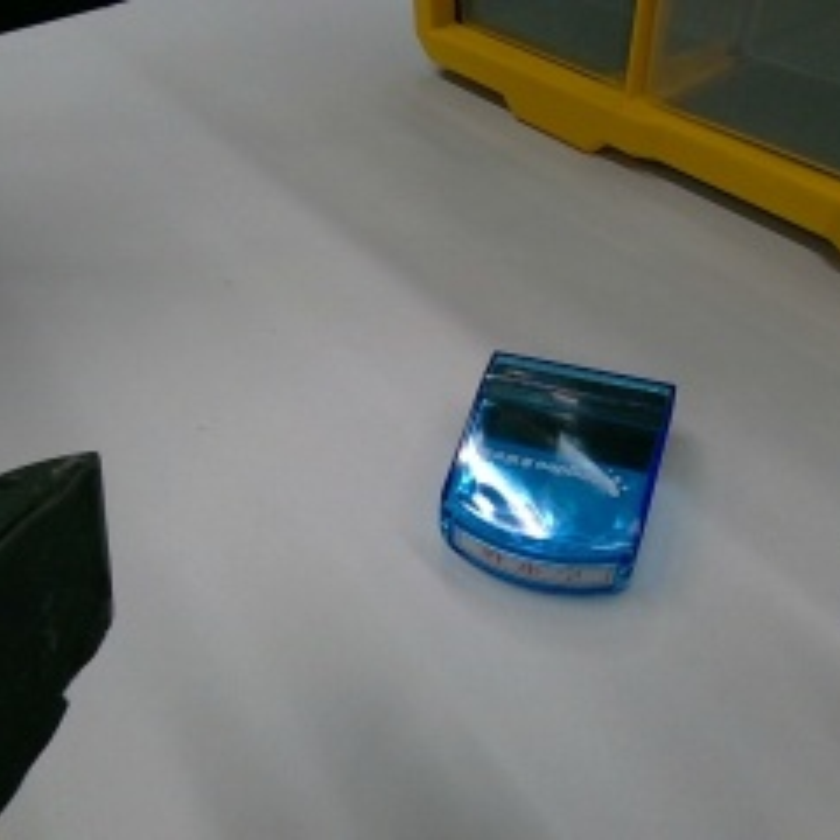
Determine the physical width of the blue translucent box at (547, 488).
About 4.6 cm.
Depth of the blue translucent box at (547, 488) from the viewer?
About 17.9 cm.
